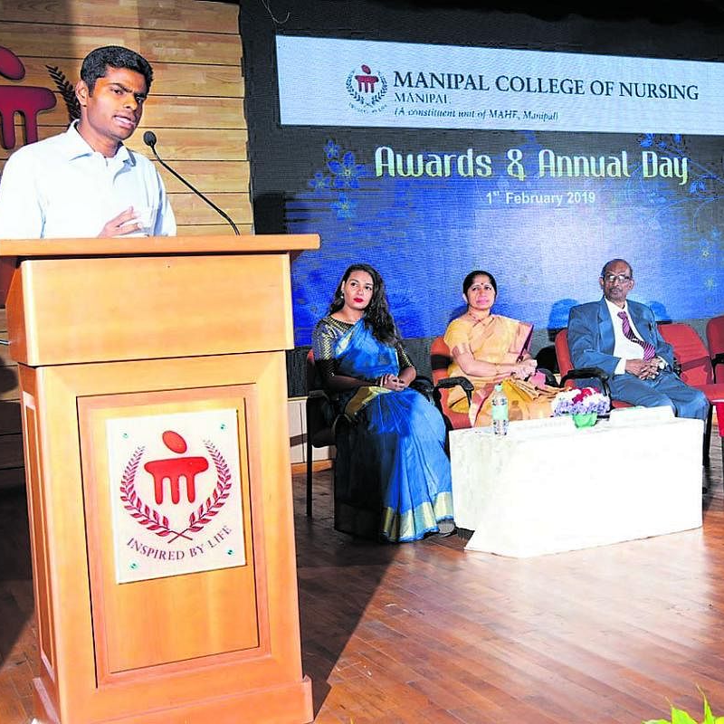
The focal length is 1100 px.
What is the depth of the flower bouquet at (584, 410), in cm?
430.5
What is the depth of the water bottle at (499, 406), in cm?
410.2
